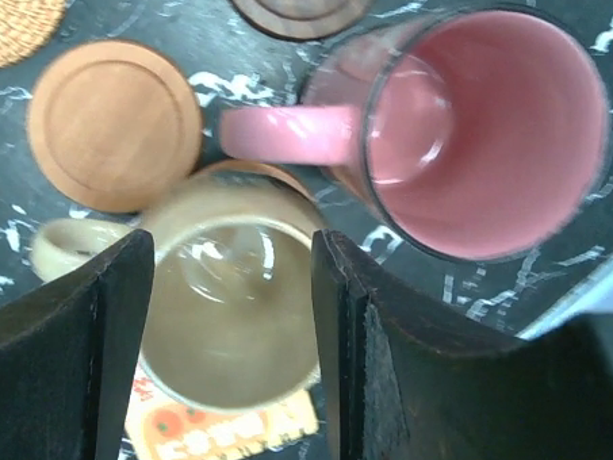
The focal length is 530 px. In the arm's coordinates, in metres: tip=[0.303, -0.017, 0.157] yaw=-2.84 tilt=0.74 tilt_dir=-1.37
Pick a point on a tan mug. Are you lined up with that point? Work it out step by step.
Tan mug: pixel (228, 337)
Where the gripper would land if lowered straight down: (222, 200)
Gap right in the image ≈ 0.004 m
Gap up in the image ≈ -0.078 m
Image right, in the arm's axes = (cos(yaw), sin(yaw)) = (cos(-2.84), sin(-2.84)) = (-0.955, -0.297)
Image up, in the arm's axes = (-sin(yaw), cos(yaw)) = (0.297, -0.955)
Move = gap right × image right + gap up × image up = 0.004 × (-0.955, -0.297) + (-0.078) × (0.297, -0.955) = (-0.027, 0.073) m
Target = tip + move = (0.303, -0.017) + (-0.027, 0.073) = (0.276, 0.056) m
Distance to move = √((-0.027)² + 0.073²) = 0.078 m
Lined up (within 0.02 m)? 0.078 ≥ 0.02, so no
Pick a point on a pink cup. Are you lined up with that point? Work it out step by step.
Pink cup: pixel (463, 121)
Where the gripper would land if lowered straight down: (222, 200)
Gap right in the image ≈ 0.123 m
Gap up in the image ≈ 0.029 m
Image right, in the arm's axes = (cos(yaw), sin(yaw)) = (cos(-2.84), sin(-2.84)) = (-0.955, -0.297)
Image up, in the arm's axes = (-sin(yaw), cos(yaw)) = (0.297, -0.955)
Move = gap right × image right + gap up × image up = 0.123 × (-0.955, -0.297) + 0.029 × (0.297, -0.955) = (-0.109, -0.064) m
Target = tip + move = (0.303, -0.017) + (-0.109, -0.064) = (0.194, -0.081) m
Distance to move = √((-0.109)² + (-0.064)²) = 0.126 m
Lined up (within 0.02 m)? 0.126 ≥ 0.02, so no
